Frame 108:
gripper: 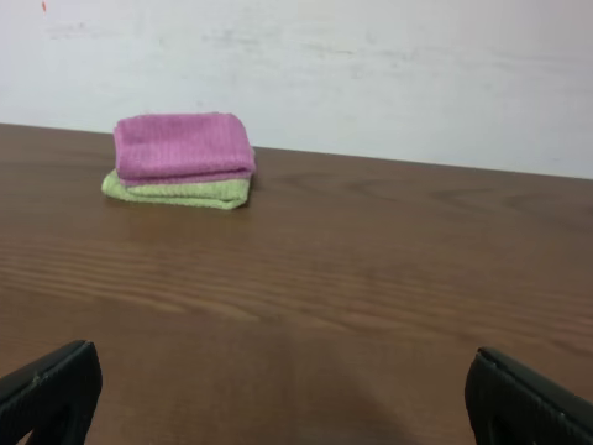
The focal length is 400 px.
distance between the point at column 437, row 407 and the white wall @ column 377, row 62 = 474 mm
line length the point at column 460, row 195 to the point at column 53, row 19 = 634 mm
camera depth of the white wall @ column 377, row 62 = 584 mm
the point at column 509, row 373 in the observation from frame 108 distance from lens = 81 mm
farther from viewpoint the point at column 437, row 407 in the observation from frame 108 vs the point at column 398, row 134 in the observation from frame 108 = the point at column 398, row 134 in the observation from frame 108
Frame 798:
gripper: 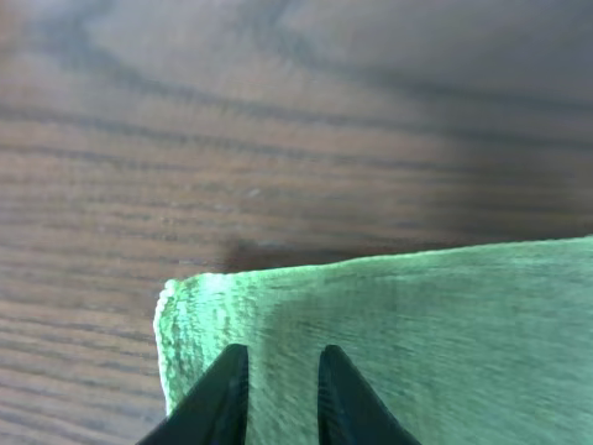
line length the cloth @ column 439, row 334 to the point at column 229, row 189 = 76 mm
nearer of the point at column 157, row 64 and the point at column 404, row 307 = the point at column 404, row 307
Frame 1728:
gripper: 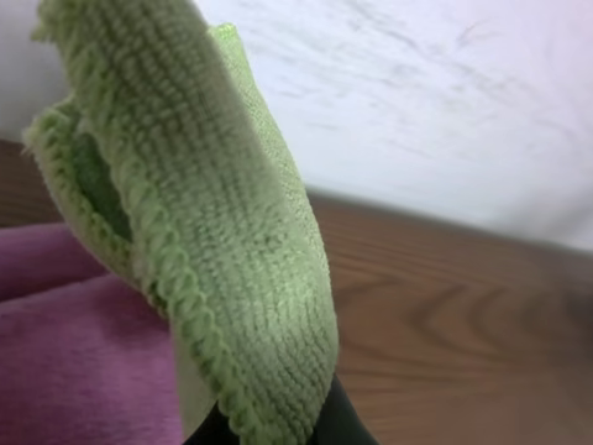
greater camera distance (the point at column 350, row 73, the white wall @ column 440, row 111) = the white wall @ column 440, row 111
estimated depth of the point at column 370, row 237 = 387 mm
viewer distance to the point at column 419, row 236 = 435 mm
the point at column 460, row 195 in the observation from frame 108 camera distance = 539 mm
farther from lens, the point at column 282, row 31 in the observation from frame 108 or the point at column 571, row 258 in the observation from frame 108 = the point at column 282, row 31 in the observation from frame 108
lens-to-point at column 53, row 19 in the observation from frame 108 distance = 573 mm
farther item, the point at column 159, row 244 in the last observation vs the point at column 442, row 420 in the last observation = the point at column 442, row 420 in the last observation
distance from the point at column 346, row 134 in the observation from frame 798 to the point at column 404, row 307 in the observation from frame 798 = 57 mm
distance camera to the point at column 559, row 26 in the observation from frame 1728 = 263 mm
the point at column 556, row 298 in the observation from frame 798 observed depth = 106 mm
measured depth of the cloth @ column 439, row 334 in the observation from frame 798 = 108 mm
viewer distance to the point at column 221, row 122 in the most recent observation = 67 mm
